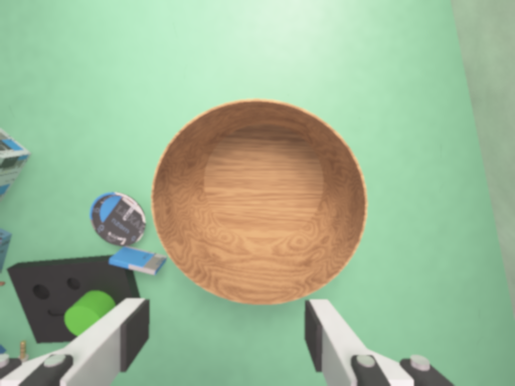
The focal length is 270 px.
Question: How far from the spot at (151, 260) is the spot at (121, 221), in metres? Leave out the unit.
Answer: 0.059

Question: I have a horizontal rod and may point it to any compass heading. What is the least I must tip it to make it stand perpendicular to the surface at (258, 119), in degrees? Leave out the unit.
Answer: 24

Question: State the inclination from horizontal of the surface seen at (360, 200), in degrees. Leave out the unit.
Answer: 88

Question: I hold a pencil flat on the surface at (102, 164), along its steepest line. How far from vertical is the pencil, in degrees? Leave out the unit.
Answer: 90

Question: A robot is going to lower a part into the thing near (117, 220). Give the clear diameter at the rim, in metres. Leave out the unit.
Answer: 0.061

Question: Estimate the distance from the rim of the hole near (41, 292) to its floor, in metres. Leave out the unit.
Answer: 0.009

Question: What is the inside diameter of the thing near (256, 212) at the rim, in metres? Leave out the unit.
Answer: 0.163

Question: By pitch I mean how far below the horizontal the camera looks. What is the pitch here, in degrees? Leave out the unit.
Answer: 74

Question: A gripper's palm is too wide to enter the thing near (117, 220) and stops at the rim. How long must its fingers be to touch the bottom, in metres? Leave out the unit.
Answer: 0.009

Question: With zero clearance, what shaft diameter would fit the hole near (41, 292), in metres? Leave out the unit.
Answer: 0.022

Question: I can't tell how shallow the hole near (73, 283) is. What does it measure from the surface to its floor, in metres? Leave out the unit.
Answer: 0.006

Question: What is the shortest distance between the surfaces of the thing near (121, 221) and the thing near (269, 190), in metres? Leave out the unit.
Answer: 0.064

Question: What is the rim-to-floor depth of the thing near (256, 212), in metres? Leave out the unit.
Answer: 0.088

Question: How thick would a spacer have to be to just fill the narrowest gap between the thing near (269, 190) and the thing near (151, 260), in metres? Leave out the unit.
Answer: 0.068

